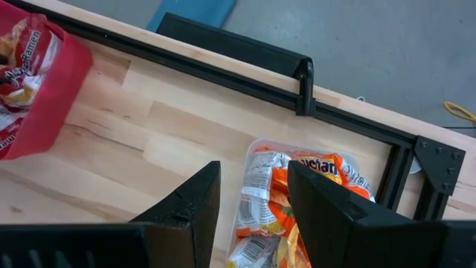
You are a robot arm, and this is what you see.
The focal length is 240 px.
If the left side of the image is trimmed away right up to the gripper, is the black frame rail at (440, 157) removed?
no
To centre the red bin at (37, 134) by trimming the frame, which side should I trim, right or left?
right
